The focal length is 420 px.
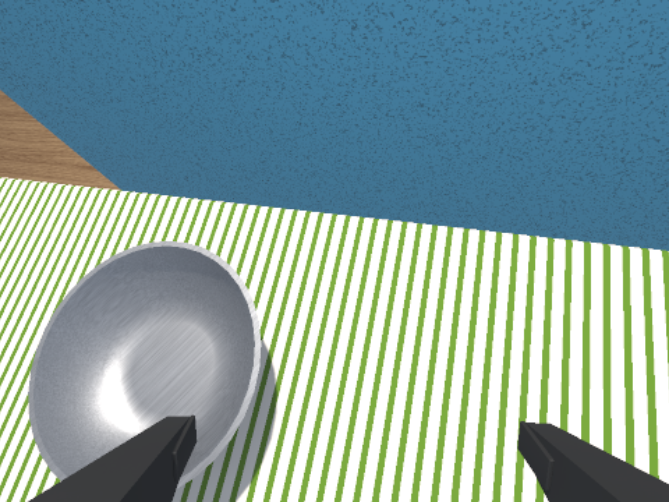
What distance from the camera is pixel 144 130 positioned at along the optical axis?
0.690 meters

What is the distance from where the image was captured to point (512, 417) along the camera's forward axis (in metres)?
0.194

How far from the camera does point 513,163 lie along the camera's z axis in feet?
1.901

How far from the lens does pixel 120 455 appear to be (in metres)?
0.106

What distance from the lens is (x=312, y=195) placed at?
783 millimetres

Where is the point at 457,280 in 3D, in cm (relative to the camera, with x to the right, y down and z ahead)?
(6.3, 1.5, 22.2)

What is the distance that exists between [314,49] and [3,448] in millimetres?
438

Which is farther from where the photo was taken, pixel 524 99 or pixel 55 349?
pixel 524 99

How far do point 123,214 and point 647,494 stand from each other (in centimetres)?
28.8

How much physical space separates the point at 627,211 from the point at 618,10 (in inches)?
13.77

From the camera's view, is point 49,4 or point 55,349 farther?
point 49,4

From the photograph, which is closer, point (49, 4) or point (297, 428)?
point (297, 428)

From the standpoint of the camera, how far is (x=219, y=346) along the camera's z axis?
0.739 ft

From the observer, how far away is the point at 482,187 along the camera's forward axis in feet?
2.119

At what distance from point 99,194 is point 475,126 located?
42.6cm

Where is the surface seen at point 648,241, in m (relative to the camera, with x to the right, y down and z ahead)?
(0.489, -0.014, 0.694)

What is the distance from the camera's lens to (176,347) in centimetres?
22.9
